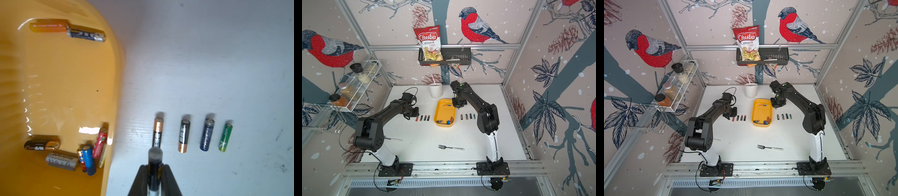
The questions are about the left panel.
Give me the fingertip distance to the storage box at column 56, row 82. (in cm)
17.4
